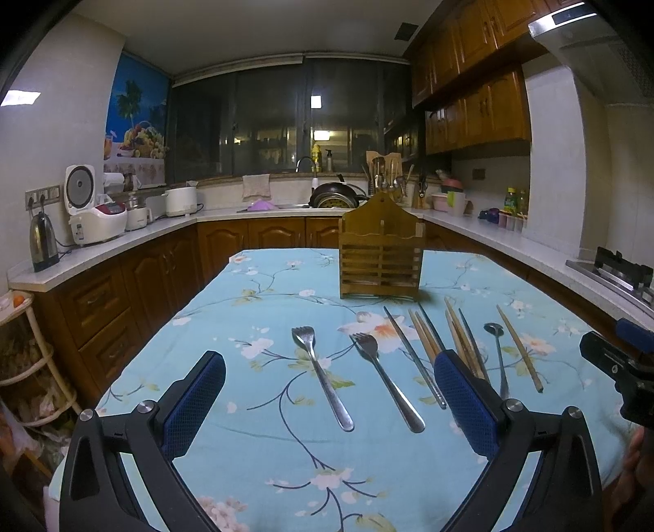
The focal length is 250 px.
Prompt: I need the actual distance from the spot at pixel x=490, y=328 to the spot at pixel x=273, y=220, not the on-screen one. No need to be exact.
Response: About 131 cm apart.

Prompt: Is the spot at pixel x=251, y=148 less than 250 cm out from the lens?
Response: Yes

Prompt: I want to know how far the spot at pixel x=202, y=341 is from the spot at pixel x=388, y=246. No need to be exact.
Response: 32 cm

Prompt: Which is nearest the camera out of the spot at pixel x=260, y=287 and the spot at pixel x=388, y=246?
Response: the spot at pixel x=388, y=246

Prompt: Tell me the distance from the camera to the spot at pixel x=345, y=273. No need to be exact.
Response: Looks like 44 cm.

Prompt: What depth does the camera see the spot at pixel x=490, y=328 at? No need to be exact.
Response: Around 32 cm.

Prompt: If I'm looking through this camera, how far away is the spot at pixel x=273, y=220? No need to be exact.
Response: The spot at pixel x=273, y=220 sits about 145 cm away.

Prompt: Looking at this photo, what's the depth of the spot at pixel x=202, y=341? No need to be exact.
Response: Approximately 30 cm.

